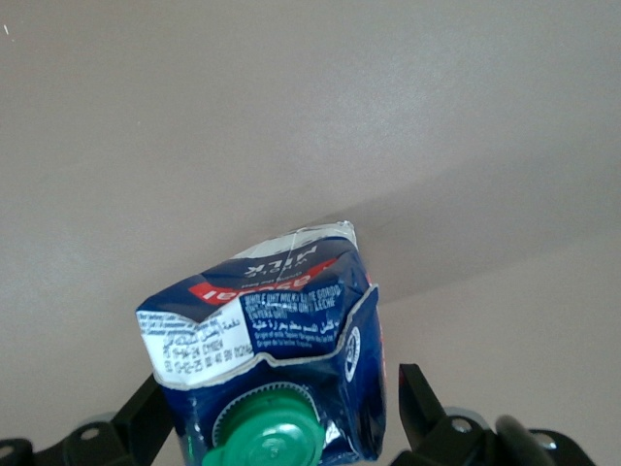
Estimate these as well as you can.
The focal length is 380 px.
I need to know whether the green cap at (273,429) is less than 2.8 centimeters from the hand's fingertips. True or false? False
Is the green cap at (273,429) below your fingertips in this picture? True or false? True
